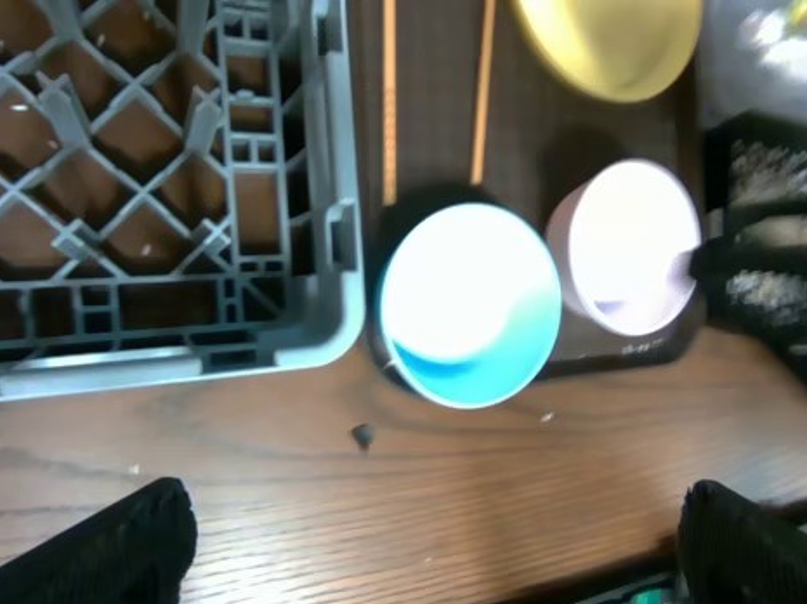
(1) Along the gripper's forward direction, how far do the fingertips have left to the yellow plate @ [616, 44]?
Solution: The yellow plate: 40.6cm.
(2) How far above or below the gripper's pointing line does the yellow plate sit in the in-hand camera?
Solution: Just 6.8cm up.
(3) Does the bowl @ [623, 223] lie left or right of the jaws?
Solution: I'd say right.
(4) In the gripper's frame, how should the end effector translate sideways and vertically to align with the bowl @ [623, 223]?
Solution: It's 14.1cm right and 4.9cm down.
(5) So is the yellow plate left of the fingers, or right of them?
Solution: Easy: right.
